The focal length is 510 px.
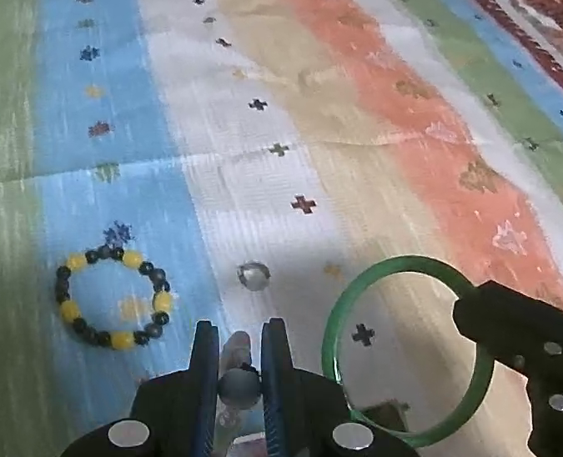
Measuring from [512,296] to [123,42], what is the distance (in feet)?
1.477

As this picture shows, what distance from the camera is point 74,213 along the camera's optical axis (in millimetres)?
347

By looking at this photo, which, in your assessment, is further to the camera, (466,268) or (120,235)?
(466,268)

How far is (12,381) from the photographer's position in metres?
0.259

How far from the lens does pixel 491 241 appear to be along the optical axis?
42.5 centimetres

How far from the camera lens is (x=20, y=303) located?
29.3cm

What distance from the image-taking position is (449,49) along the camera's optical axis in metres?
0.642

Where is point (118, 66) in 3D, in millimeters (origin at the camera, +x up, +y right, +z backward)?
(158, -157, -462)

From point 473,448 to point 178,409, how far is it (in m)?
0.274

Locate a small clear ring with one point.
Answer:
[253, 273]

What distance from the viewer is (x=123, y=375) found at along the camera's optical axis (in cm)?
28.4

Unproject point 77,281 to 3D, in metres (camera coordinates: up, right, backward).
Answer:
(-0.035, -0.132, -0.315)

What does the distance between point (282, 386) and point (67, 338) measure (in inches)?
9.13

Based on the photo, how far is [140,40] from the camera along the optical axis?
0.495 metres

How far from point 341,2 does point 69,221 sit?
492 millimetres

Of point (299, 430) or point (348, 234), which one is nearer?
point (299, 430)

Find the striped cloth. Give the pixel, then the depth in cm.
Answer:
[396,129], 48.5 cm

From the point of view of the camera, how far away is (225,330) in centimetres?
32.0

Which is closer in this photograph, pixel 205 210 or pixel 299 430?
pixel 299 430
